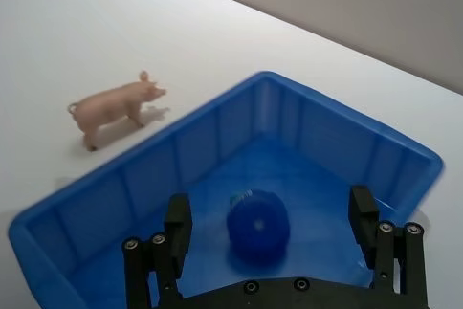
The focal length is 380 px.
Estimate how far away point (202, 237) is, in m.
0.29
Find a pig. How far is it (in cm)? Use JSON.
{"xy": [115, 108], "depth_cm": 35.7}
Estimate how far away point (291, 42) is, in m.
0.55
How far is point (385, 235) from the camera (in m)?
0.15
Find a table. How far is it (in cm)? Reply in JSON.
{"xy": [40, 38], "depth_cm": 53.2}
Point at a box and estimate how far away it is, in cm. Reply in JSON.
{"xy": [145, 171], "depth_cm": 28.0}
